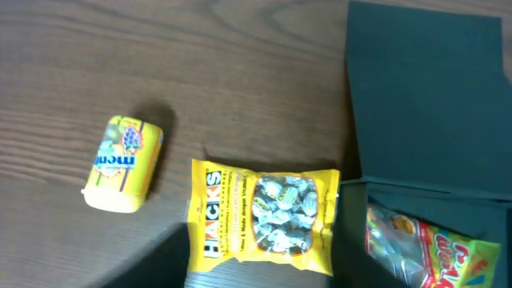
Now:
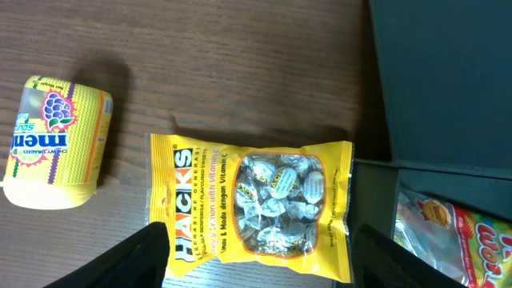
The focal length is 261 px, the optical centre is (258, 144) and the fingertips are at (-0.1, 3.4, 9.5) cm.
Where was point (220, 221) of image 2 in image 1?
[241, 224]
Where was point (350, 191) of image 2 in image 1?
[337, 207]
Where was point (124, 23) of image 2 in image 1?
[173, 81]
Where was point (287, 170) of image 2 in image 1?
[291, 188]
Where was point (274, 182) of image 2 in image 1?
[281, 196]
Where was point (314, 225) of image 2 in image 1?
[310, 232]
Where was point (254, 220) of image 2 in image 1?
[265, 226]
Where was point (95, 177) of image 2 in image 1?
[145, 191]
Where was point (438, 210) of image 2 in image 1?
[405, 222]
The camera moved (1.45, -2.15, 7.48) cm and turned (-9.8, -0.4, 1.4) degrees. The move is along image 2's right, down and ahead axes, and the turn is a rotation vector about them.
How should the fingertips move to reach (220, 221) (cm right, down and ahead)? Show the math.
In image 1: (241, 224)
Lens distortion: small
Without the rotation = (241, 224) rotated by (9.8, 0.4, -1.4) degrees = (245, 177)
Disparity in y = 177 − 221 = -44 px
Pixels from centre = 177 − 144 = 33 px
Depth = (focal length × move down − pixels from centre × move ahead) ÷ disparity = (261 × (-2.15) − 33 × 7.48) ÷ (-44) = (-561.15 − 246.84) ÷ (-44) = -807.99 ÷ (-44) = 18.4 cm
Right of the camera = (x − centre x) × depth ÷ focal length = (220 − 258) × 18.4 ÷ 261 = -2.7 cm
Down from the camera = (y − centre y) × depth ÷ focal length = (221 − 144) × 18.4 ÷ 261 = 5.4 cm
Offset = (right, down, depth) − fingertips = (-2.7, 5.4, 18.4) − (-0.1, 3.4, 9.5) = (-2.6, 2.0, 8.9) cm
Between the fingers? no
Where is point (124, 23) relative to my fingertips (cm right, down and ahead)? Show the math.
In image 1: (173, 81)
Lens distortion: small
Without the rotation = (173, 81) rotated by (9.8, 0.4, -1.4) degrees = (168, 34)
Disparity in x = 168 − 124 = 44 px
Pixels from centre = 168 − 258 = -90 px
Depth = (focal length × move right − pixels from centre × move ahead) ÷ disparity = (261 × 1.45 − (-90) × 7.48) ÷ 44 = (378.45 − (-673.2)) ÷ 44 = 1051.65 ÷ 44 = 23.9 cm
Right of the camera ≈ -12.4 cm
Down from the camera ≈ -11.2 cm
Offset = (right, down, depth) − fingertips = (-12.4, -11.2, 23.9) − (-0.1, 3.4, 9.5) = (-12.3, -14.6, 14.4) cm
Between the fingers? no
